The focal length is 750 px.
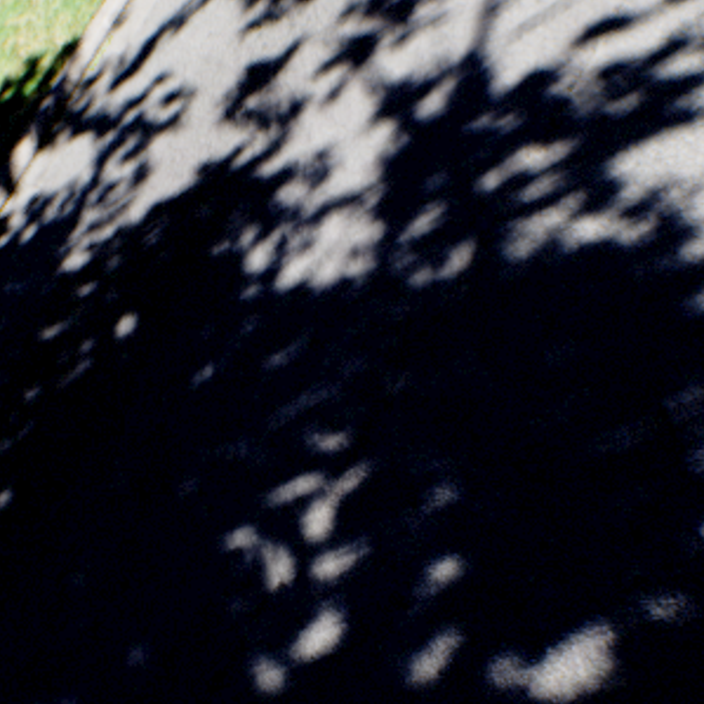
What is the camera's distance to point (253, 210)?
16.3 feet

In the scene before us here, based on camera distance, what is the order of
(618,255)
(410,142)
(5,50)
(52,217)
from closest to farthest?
(618,255), (410,142), (52,217), (5,50)

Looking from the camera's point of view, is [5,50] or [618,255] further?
[5,50]

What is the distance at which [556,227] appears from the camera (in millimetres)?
3898

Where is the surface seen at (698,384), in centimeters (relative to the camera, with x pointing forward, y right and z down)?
(322, 138, 17)

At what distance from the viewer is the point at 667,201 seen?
3704mm

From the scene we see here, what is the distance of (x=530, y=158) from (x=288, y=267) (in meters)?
1.42

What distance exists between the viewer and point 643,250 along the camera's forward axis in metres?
3.63

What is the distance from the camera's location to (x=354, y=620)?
10.9 feet

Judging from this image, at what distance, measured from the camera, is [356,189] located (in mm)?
4638

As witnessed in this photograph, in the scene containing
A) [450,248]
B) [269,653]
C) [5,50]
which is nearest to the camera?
[269,653]

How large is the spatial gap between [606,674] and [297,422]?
1.94 metres

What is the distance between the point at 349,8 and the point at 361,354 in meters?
2.65

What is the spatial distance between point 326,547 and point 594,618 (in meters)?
1.26

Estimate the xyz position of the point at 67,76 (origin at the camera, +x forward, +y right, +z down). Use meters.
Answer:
(6.71, -2.46, -2.27)

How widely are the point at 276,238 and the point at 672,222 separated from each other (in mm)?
2179

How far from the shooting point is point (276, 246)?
15.5 ft

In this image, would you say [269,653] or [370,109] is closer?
[269,653]

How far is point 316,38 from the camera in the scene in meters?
5.49

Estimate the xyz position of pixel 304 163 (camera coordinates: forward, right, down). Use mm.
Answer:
(4954, -321, -1117)

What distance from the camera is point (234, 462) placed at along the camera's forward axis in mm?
4065

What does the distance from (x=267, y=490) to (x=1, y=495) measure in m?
2.15
